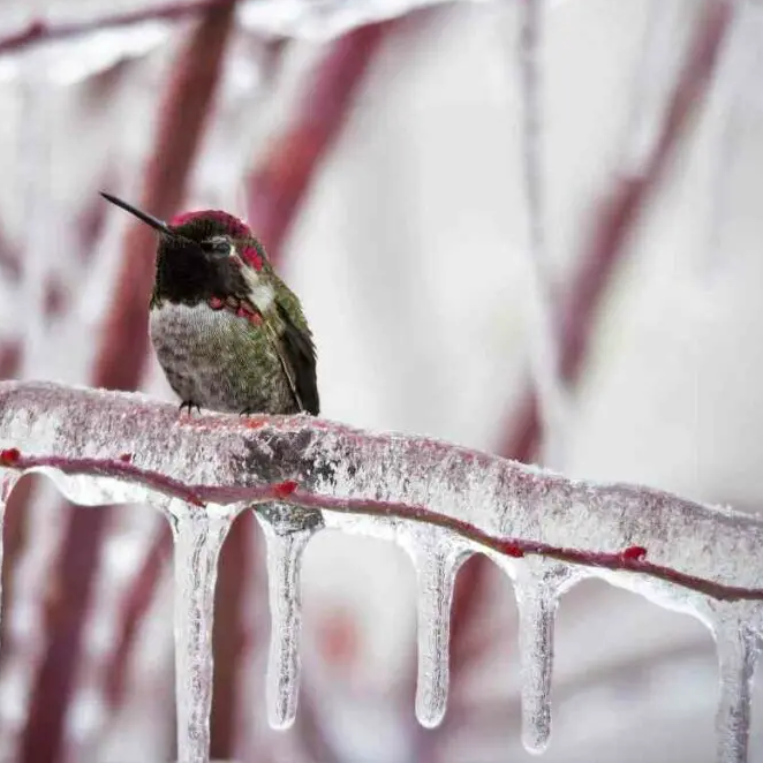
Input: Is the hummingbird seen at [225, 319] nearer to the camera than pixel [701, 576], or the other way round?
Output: pixel [701, 576]
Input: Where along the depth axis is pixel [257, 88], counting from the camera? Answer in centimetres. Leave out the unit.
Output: 44.7
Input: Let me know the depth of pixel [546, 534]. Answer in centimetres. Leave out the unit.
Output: 25.5
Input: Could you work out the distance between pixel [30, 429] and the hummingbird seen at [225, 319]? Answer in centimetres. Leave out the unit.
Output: 7.5
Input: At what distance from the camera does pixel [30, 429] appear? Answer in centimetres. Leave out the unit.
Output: 27.2
